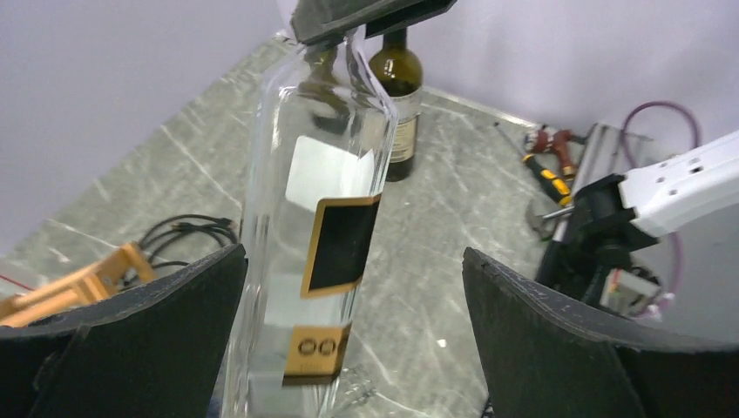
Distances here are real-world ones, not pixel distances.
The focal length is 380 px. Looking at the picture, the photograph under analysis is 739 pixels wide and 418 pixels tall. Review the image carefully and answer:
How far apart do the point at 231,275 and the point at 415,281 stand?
0.411m

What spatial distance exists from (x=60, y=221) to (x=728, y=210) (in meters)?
1.044

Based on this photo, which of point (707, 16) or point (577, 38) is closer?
point (707, 16)

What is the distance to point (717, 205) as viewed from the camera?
349mm

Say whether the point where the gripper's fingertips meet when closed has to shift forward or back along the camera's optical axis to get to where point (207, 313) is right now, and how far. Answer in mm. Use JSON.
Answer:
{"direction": "back", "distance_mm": 35}

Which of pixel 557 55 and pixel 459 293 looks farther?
pixel 557 55

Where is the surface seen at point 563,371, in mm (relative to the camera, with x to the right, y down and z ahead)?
(38, 32, 73)

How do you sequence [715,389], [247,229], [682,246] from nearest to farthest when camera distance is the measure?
1. [715,389]
2. [247,229]
3. [682,246]

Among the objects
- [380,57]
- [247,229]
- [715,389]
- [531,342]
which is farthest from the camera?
[380,57]

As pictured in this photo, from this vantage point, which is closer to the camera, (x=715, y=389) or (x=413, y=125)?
(x=715, y=389)

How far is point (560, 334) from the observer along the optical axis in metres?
0.075

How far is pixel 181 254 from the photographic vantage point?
55.8cm

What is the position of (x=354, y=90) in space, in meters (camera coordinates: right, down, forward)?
(-0.006, -0.055, 0.169)

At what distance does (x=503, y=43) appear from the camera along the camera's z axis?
0.644 meters

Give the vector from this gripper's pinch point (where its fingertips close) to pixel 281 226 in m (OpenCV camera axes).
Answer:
(-0.033, -0.011, 0.020)

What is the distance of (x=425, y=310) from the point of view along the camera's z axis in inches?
19.65

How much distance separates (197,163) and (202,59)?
0.229 m

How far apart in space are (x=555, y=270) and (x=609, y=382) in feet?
1.648

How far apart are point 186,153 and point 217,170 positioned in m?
0.078

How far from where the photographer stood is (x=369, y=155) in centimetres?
17.6

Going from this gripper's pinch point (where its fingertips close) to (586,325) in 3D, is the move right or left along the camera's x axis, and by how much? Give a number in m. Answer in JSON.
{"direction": "right", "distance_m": 0.050}

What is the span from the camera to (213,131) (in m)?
0.700

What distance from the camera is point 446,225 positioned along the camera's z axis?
1.870 ft

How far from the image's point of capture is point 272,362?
0.191 metres

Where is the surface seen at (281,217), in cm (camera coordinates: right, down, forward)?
(-3.9, 0.3, 16.8)

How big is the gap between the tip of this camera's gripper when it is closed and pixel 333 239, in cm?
3.1

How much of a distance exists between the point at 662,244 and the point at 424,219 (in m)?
0.343
